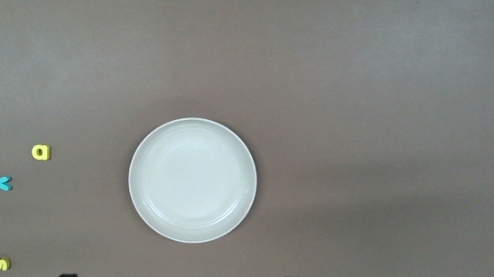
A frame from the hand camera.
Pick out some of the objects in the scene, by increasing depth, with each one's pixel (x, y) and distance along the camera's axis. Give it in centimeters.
1. white plate: [191, 180]; 56.3 cm
2. yellow letter: [41, 152]; 56.6 cm

